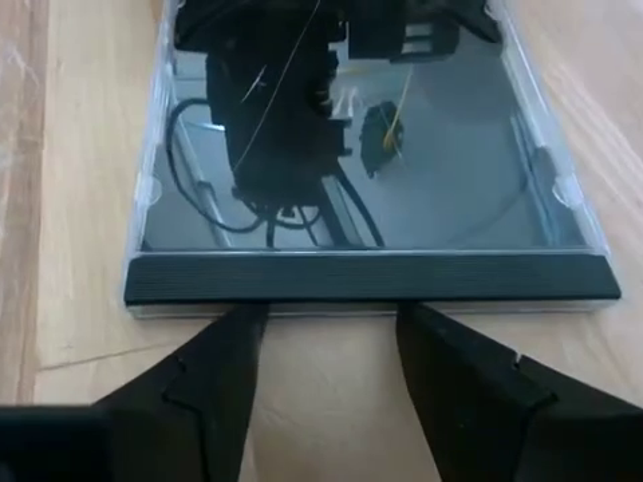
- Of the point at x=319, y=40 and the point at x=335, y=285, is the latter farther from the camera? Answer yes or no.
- No.
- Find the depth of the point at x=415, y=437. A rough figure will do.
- Roughly 10 centimetres.
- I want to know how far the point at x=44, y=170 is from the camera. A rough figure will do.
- About 12 centimetres from the camera.
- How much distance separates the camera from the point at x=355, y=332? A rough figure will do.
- The camera is 11 centimetres from the point at x=355, y=332.
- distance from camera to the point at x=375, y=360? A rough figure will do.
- It's roughly 11 centimetres from the lens.
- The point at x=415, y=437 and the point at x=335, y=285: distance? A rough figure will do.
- Just about 4 centimetres.
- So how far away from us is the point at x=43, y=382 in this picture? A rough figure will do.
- Depth: 10 centimetres.
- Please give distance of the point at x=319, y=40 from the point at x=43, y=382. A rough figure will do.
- It's about 14 centimetres.
